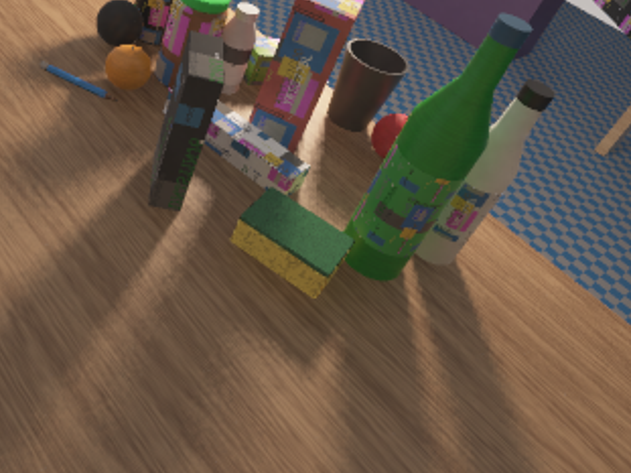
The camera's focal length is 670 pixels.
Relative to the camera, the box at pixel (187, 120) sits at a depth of 0.63 m.
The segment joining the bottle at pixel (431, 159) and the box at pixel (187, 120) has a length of 0.23 m.
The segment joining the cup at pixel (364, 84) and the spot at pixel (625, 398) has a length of 0.46 m.
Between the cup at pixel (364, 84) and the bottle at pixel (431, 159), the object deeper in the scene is the cup.
